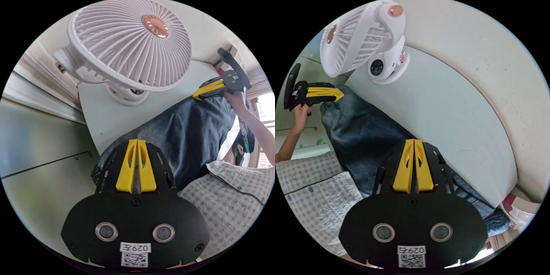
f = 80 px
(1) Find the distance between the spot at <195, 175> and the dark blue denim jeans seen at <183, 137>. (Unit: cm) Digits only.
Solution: 16.2
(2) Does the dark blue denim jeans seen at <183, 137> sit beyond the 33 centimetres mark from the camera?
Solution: no
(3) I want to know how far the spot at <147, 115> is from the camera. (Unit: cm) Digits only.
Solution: 25.6
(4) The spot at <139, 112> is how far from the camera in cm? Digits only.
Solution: 25.4
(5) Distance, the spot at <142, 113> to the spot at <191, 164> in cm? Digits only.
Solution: 25.2
